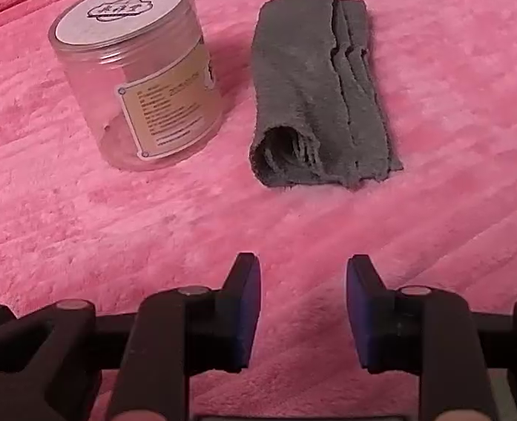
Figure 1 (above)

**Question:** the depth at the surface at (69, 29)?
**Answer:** 28.6 cm

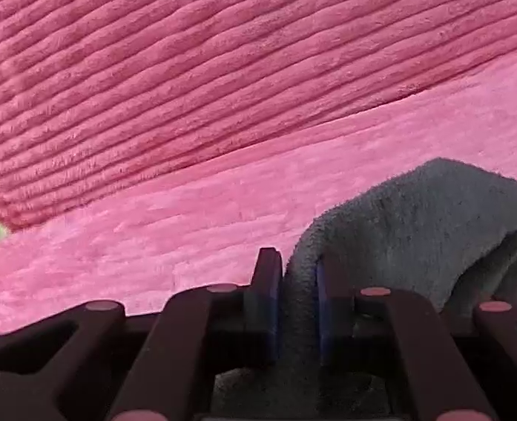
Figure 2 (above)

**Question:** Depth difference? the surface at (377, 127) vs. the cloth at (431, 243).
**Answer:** 32.0 cm

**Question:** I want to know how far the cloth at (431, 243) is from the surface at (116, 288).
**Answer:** 30.1 cm

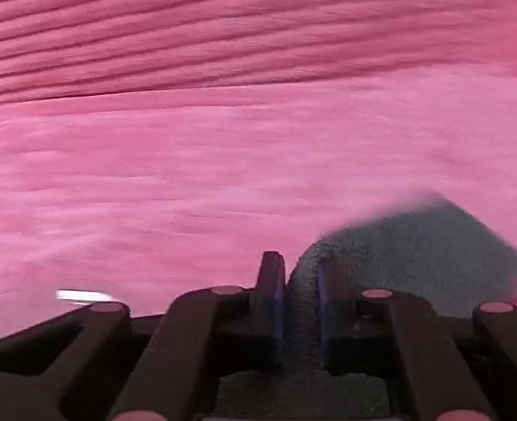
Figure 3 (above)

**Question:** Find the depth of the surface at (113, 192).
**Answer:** 37.4 cm

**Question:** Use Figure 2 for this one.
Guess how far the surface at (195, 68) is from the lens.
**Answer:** 48.3 cm

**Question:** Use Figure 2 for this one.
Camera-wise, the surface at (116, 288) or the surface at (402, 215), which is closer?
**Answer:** the surface at (402, 215)

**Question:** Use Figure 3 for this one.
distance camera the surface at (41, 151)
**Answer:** 42.2 cm

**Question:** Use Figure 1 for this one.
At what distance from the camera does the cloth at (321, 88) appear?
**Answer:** 28.4 cm

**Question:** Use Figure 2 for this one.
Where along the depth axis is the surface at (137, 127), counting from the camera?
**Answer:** 51.4 cm

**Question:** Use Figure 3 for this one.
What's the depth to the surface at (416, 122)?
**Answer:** 42.2 cm

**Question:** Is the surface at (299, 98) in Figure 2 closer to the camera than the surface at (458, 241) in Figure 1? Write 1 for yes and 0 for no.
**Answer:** 0

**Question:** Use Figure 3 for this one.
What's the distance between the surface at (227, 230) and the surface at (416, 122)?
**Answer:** 18.7 cm

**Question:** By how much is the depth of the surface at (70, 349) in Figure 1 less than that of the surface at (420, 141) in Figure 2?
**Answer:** 33.7 cm

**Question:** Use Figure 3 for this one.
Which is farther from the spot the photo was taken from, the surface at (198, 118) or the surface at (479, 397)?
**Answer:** the surface at (198, 118)

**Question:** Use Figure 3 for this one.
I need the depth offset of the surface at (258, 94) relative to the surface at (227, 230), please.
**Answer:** 13.9 cm

